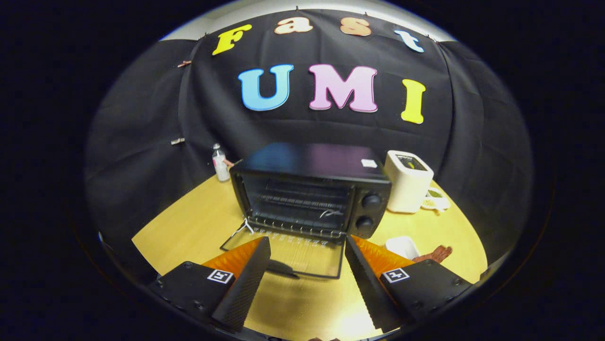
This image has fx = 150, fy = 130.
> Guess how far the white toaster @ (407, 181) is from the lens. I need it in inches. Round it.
15 inches
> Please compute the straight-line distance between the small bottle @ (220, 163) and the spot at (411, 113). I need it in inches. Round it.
40 inches
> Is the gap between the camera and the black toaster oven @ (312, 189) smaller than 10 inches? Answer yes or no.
no
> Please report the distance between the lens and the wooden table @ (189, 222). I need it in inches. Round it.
15 inches
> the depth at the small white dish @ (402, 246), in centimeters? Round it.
27 centimeters
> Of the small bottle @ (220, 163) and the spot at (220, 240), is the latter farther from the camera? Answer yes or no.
no
